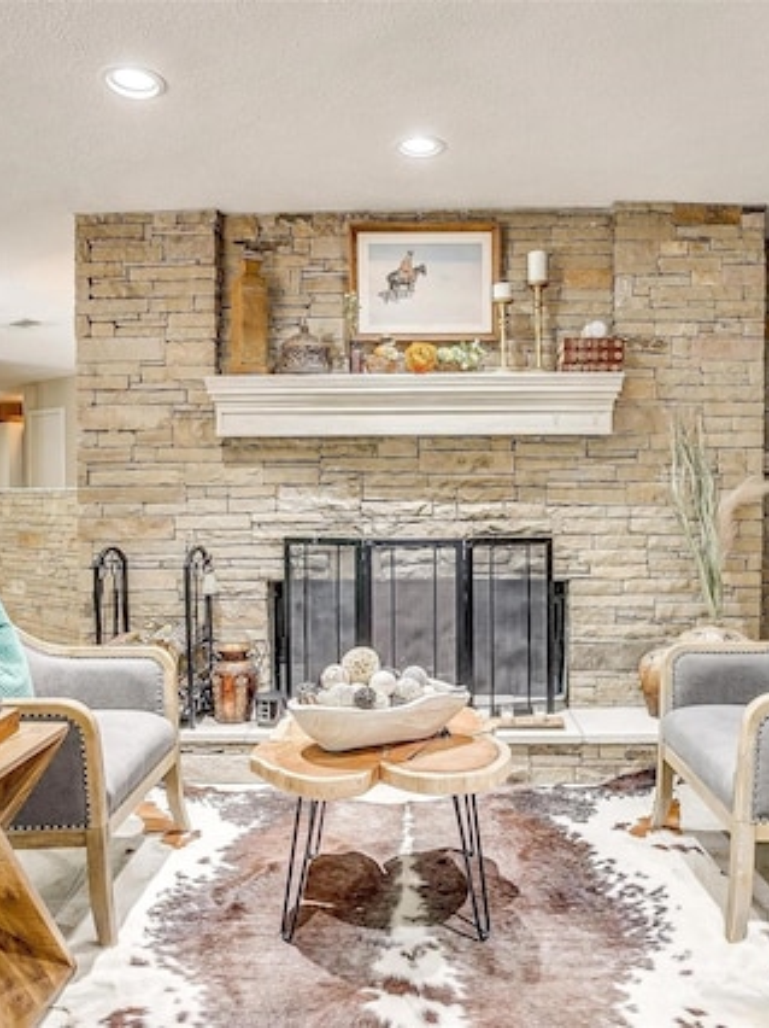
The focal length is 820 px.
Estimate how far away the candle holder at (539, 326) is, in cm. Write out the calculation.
Edges: (538, 283), (538, 369)
Actual size ≈ 37.8 cm
Size in the image = 369 − 283 = 86 px
Distance from the camera = focal length × actual size ÷ size in the image = 820 × 37.8 ÷ 86 = 360.4 cm
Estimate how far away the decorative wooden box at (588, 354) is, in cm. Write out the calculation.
Edges: (559, 354), (624, 354)
Actual size ≈ 27.7 cm
Size in the image = 624 − 559 = 65 px
Distance from the camera = focal length × actual size ÷ size in the image = 820 × 27.7 ÷ 65 = 349.4 cm
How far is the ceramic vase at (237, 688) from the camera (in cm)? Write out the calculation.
Edges: (234, 642), (234, 724)
Actual size ≈ 34.1 cm
Size in the image = 724 − 642 = 82 px
Distance from the camera = focal length × actual size ÷ size in the image = 820 × 34.1 ÷ 82 = 341.0 cm
